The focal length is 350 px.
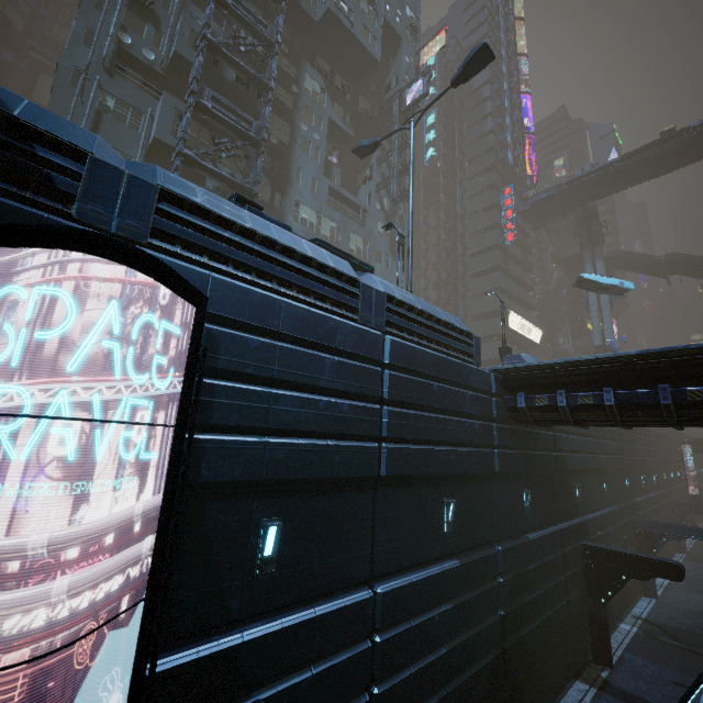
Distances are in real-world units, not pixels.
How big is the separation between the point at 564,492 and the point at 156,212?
19848 millimetres

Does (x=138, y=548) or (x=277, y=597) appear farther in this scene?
(x=277, y=597)

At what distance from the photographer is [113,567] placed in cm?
492

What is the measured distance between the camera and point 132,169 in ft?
21.3

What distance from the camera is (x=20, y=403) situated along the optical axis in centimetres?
436

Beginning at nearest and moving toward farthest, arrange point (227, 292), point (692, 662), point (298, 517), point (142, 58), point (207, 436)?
1. point (207, 436)
2. point (227, 292)
3. point (298, 517)
4. point (692, 662)
5. point (142, 58)

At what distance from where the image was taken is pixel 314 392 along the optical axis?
7.72 metres

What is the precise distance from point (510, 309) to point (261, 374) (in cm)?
4277

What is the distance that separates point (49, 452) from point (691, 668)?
85.1 feet

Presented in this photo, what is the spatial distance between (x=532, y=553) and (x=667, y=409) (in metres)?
7.18

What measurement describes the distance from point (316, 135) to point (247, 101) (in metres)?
7.33

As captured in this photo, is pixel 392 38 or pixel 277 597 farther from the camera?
pixel 392 38

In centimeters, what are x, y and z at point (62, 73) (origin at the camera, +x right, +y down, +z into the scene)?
(-1643, -1581, 1995)

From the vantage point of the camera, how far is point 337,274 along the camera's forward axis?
29.7 feet

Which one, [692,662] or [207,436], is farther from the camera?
[692,662]

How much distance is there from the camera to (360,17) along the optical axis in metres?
30.5

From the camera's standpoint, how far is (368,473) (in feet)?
26.8

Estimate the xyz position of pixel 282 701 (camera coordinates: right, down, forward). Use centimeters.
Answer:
(-118, 603, 606)

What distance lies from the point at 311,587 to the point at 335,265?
23.9ft

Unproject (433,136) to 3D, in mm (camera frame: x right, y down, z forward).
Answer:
(12601, -33067, 54125)

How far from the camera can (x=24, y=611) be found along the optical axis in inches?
169

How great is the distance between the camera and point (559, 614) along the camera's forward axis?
14242 mm

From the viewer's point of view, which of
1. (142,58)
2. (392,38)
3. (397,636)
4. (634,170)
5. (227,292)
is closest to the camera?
(227,292)
